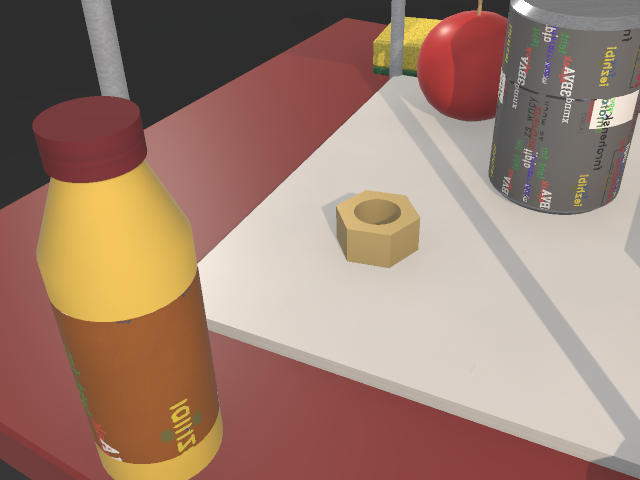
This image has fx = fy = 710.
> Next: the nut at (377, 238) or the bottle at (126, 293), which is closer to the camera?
The bottle is closest.
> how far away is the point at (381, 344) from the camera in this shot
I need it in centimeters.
Close to 31.4 centimetres.
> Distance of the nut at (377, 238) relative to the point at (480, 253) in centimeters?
About 5.8 centimetres.
